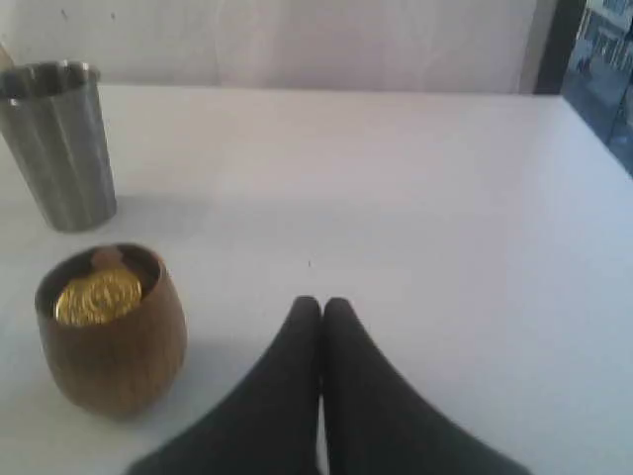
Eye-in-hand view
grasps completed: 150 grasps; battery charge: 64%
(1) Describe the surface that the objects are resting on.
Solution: The objects are on a plain, smooth white tabletop.
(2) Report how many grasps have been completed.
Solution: 150 grasps
(3) How far off is the wooden cup at column 111, row 329 from whoever took this picture, in centimetres?
Solution: 24.1
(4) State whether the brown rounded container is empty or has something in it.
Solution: It has something in it.
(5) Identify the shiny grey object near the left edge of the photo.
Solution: It is a metal cup that widens towards its rim.
(6) quick check: point column 493, row 23 or point column 87, row 326 closer to cam?
Solution: point column 87, row 326
(7) How much more distant than the steel tumbler at column 57, row 144 is point column 301, row 152, in centimetres?
Solution: 14.6
